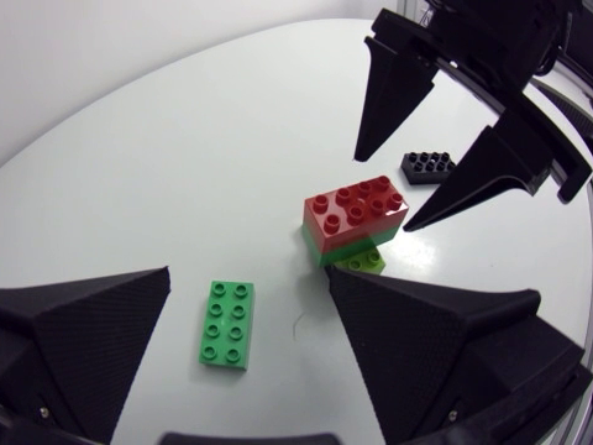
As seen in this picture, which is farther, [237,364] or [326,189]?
[326,189]

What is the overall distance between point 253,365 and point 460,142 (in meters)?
0.378

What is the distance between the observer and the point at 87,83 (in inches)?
15.60

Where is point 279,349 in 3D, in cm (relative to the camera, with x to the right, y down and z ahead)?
(-0.9, 9.3, 19.2)

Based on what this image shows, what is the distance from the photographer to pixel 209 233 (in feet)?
0.820

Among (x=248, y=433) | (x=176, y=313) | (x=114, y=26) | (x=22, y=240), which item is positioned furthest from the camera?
(x=114, y=26)

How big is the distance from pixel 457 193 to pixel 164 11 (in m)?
0.637

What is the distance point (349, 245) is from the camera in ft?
0.586

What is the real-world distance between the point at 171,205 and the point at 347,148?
0.693 feet

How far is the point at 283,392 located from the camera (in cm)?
17.3

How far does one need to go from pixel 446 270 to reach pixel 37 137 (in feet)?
2.298

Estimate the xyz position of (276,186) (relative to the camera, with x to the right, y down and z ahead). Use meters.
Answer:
(-0.021, -0.037, 0.286)

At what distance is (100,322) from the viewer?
0.182 ft

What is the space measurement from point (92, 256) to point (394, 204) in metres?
0.274

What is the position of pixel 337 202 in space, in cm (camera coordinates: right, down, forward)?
(2.6, -1.2, 17.4)

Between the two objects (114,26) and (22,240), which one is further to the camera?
(114,26)

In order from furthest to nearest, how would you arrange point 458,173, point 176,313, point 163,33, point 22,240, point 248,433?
point 163,33
point 22,240
point 176,313
point 248,433
point 458,173

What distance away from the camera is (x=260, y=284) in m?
0.222

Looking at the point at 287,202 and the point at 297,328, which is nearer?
the point at 297,328

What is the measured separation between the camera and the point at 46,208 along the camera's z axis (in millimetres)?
257

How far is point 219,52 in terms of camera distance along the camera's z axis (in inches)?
20.76

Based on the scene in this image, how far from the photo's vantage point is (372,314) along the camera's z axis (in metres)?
0.080

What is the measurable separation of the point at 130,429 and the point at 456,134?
1.669 feet
